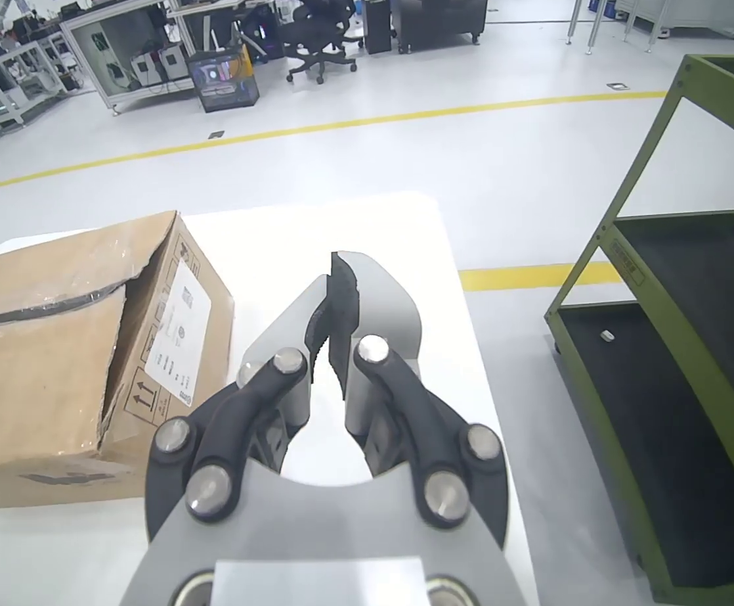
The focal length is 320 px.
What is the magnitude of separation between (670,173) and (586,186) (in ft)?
1.581

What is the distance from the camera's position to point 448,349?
1.226 ft

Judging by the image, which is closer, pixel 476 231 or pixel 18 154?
pixel 476 231

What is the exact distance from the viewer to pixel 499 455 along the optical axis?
0.234 feet

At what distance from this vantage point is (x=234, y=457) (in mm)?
62

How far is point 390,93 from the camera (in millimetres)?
2423

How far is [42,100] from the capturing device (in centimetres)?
322.9

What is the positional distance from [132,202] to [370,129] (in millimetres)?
1640

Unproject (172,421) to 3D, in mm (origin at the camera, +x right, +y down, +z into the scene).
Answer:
(-45, 28, 70)

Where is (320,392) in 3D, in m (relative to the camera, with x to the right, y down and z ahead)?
(-0.054, 0.101, 0.359)

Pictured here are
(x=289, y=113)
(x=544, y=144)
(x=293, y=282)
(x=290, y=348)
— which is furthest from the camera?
(x=289, y=113)

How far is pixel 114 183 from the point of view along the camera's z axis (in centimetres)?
194.8

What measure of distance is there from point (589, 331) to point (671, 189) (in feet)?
4.023

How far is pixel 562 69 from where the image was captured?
2484 millimetres

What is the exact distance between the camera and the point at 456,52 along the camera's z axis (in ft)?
9.473

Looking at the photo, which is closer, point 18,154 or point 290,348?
point 290,348

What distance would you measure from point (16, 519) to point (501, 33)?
472.8 cm
